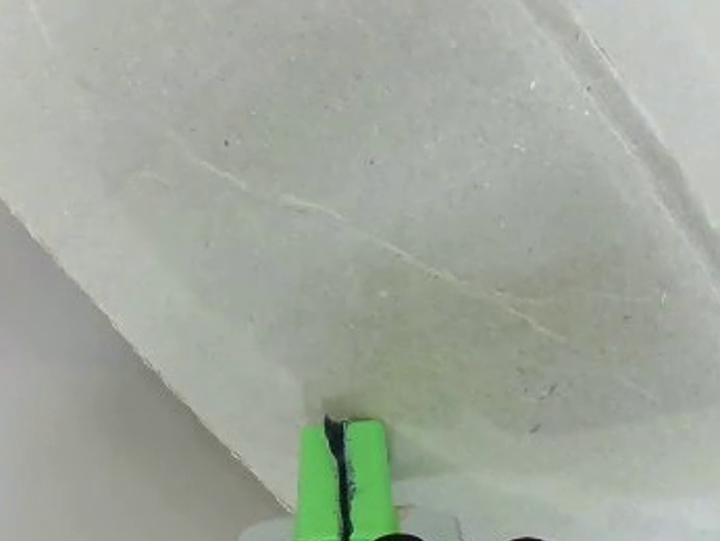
Prompt: depth from camera for the point at (246, 363)
Reply in plain English.
Response: The depth is 15.9cm.

Prompt: For this image, determine the depth of the point at (42, 490). Reply in plain English.
Response: Estimated at 20.9cm.

Prompt: Distance of the point at (279, 394) from the lens? Reply in plain English.
Response: Roughly 16.0cm from the viewpoint.

Prompt: How far is the point at (242, 404) from where the picture was taken? Reply in plain English.
Response: The camera is 17.1cm from the point at (242, 404).

Prompt: I'm checking: the point at (227, 521) further than 50cm from the camera? (yes/no)
Response: no

Prompt: Between the point at (227, 521) and the point at (246, 363), what's the distance? Reply in plain English.
Response: Looks like 8.1cm.

Prompt: Is it more than 50cm from the camera to the point at (34, 481)? (yes/no)
Response: no

Prompt: The point at (152, 286) from the point at (279, 394), distance? Reply in plain English.
Response: Roughly 3.6cm in a straight line.

